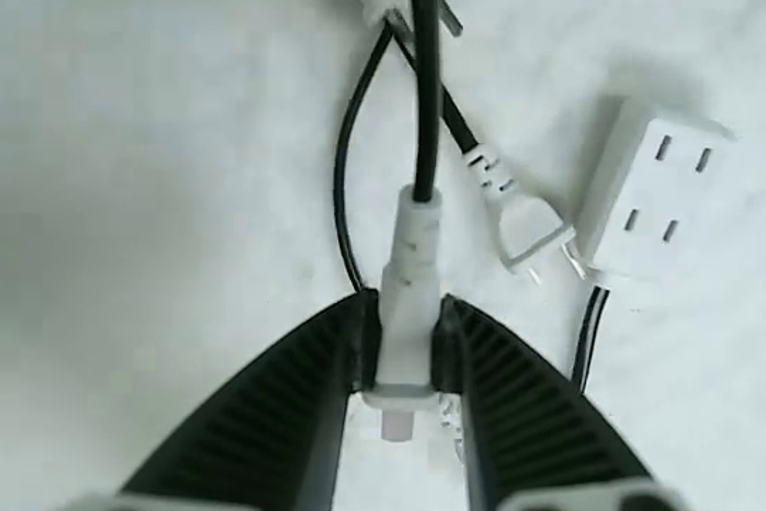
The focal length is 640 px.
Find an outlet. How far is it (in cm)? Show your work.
Pixel: (661, 160)
Edges: (595, 176), (696, 219)
Size in pixels = √((696 - 595)² + (219 - 176)²) = 110 px
Real size ≈ 3.1 cm
Distance from the camera = focal length × real size / size in pixels = 640 × 3.1 / 110 = 18.0 cm
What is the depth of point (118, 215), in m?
0.199
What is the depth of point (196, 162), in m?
0.194
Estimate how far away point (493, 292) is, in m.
0.213
